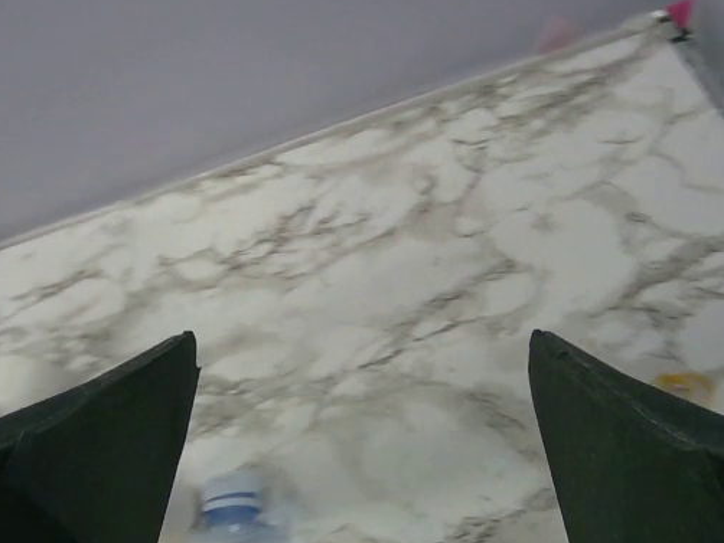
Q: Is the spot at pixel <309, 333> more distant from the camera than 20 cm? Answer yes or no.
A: yes
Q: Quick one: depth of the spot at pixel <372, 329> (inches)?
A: about 15.4 in
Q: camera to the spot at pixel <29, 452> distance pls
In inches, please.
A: about 3.2 in
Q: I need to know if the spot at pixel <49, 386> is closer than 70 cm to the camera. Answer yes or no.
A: yes
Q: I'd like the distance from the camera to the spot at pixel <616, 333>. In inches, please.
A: about 13.1 in
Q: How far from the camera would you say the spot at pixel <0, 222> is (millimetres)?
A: about 588 mm
